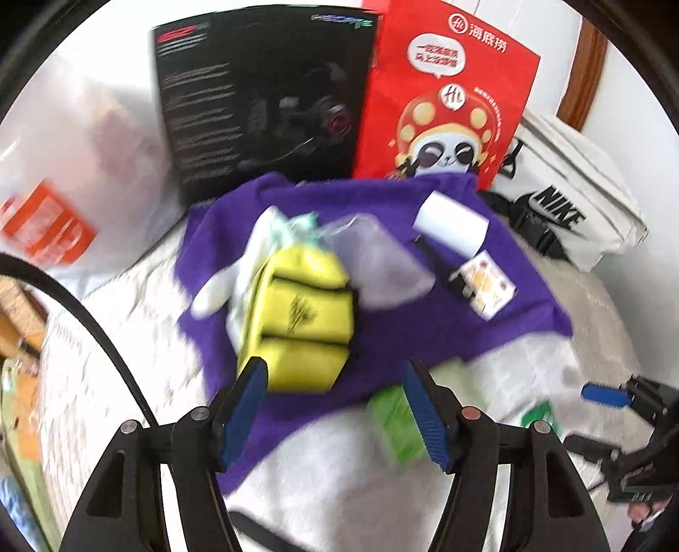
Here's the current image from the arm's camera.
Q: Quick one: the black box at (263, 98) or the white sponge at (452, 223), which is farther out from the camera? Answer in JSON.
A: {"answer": "white sponge"}
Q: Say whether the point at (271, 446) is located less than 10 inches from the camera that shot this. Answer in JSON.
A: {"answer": true}
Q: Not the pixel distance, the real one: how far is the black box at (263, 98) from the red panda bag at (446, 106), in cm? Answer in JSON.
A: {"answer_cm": 20.0}
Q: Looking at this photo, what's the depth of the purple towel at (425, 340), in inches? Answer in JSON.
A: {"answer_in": 8.2}
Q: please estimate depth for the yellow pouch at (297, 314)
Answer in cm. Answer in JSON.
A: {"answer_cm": 17.2}
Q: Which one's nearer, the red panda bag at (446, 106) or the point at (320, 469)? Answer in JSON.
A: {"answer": "point at (320, 469)"}
